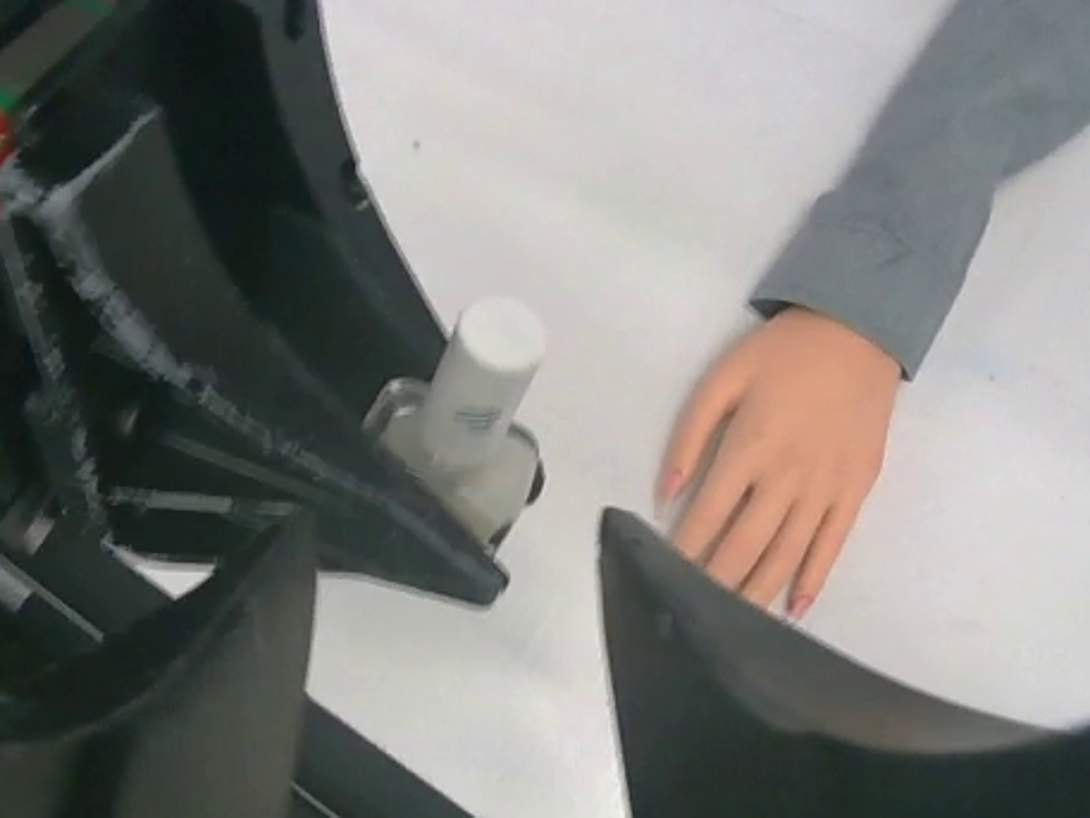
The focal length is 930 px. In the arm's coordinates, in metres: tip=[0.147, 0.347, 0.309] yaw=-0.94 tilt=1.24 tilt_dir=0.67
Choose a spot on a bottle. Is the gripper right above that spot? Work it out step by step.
Bottle: at (468, 411)
Going straight down, the gripper lands at: (481, 571)
Offset right in the image ≈ 0.002 m
Offset up in the image ≈ 0.021 m
Image right, in the arm's axes = (cos(yaw), sin(yaw)) = (cos(-0.94), sin(-0.94)) = (0.590, -0.808)
Image up, in the arm's axes = (-sin(yaw), cos(yaw)) = (0.808, 0.590)
Move = offset right · image right + offset up · image up = 0.002 · (0.590, -0.808) + 0.021 · (0.808, 0.590) = (0.018, 0.011) m
New position = tip + move = (0.147, 0.347) + (0.018, 0.011) = (0.165, 0.358) m
Length of the move = √(0.018² + 0.011²) = 0.021 m
Lined up (within 0.02 m)? 0.021 ≥ 0.02, so no
